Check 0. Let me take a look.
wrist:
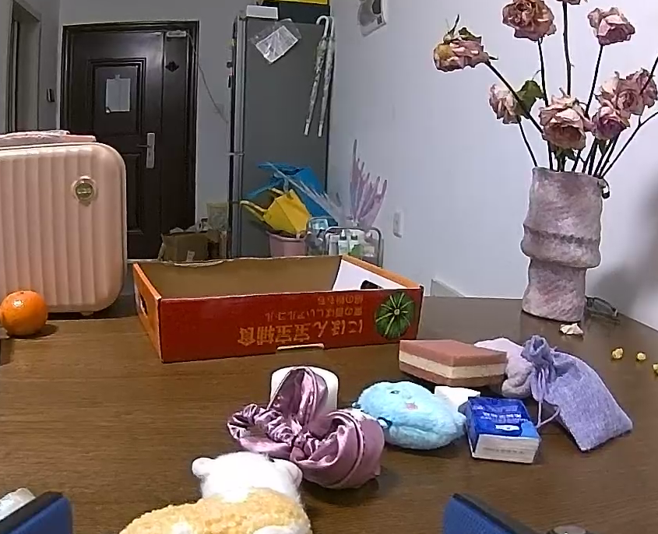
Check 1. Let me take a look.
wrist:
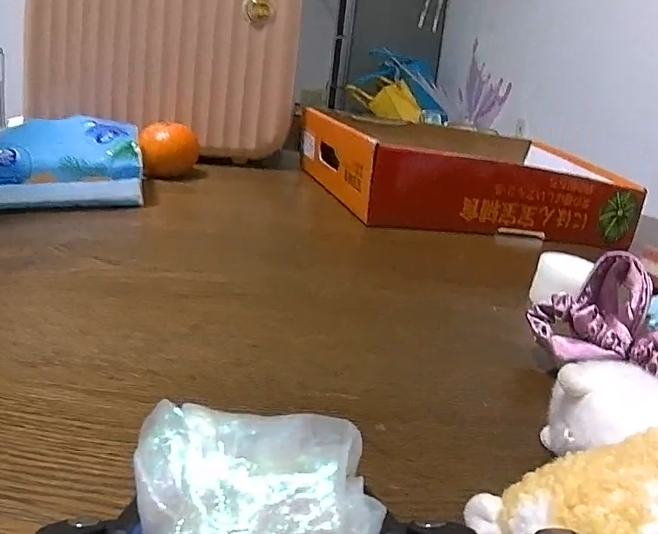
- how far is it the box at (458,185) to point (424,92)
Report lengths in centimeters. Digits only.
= 227.7
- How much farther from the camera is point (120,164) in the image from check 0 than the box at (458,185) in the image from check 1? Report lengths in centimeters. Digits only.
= 25.5
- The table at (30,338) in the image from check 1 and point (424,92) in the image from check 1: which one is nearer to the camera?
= table at (30,338) in the image from check 1
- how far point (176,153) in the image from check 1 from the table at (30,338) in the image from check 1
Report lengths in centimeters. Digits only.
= 32.4
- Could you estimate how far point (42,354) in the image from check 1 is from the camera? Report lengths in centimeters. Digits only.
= 24.5
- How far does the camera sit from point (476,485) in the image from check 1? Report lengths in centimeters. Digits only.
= 20.7
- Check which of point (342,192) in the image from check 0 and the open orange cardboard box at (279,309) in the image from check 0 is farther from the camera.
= point (342,192) in the image from check 0
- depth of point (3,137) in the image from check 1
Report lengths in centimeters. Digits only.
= 41.1
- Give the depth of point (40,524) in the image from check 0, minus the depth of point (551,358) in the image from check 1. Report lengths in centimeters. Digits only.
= -18.7
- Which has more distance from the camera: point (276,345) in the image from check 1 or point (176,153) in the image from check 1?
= point (176,153) in the image from check 1
